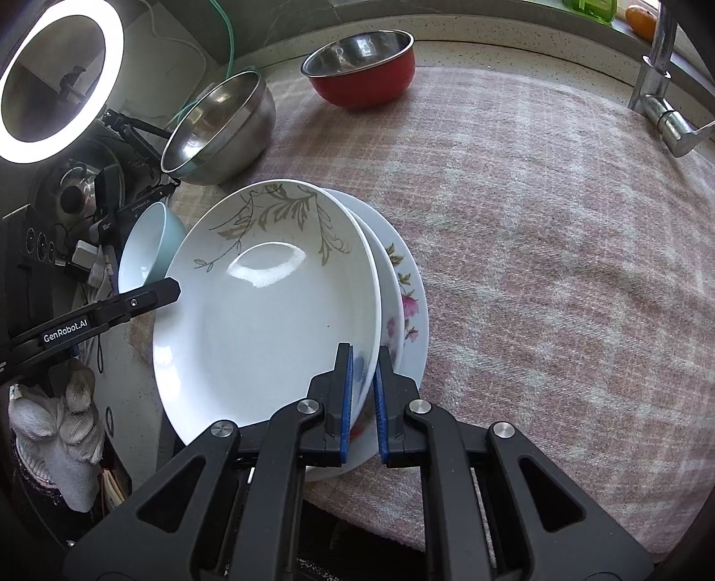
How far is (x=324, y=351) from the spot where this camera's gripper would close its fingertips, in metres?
0.024

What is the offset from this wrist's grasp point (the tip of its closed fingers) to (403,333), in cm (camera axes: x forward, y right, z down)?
(0.4, 2.1, -1.2)

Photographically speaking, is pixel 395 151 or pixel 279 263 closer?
pixel 279 263

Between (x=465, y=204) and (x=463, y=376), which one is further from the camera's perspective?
(x=465, y=204)

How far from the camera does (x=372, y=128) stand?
222 millimetres

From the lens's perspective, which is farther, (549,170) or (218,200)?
(218,200)

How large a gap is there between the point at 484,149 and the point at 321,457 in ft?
0.714

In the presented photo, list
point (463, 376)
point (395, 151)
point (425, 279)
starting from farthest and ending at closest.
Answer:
point (395, 151) → point (425, 279) → point (463, 376)

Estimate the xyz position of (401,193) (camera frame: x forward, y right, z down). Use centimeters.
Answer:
(19.2, 3.2, -6.5)

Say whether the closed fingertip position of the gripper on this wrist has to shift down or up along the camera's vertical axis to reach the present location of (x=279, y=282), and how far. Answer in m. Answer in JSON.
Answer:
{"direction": "up", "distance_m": 0.037}

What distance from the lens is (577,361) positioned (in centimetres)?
12.3

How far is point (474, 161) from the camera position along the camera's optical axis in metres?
0.178

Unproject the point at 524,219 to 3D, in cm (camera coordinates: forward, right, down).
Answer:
(15.4, 10.9, -4.1)

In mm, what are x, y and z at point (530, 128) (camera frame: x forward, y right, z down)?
(168, 142, -127)

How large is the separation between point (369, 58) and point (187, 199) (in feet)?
0.929

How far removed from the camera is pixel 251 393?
158 millimetres

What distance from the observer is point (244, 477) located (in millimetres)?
61

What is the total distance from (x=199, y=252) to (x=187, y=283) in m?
0.027

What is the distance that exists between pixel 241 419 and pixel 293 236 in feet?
0.410

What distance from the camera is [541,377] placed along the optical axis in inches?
5.09

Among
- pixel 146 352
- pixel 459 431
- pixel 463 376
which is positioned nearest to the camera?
pixel 459 431

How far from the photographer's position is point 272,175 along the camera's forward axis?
0.247 meters

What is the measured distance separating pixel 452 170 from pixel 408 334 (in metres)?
0.125

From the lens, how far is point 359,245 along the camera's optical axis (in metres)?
0.131

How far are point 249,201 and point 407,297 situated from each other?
122 mm

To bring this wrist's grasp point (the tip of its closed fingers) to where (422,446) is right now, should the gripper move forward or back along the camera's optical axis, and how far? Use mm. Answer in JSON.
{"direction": "back", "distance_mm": 63}

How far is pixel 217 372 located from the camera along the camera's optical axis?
170 millimetres
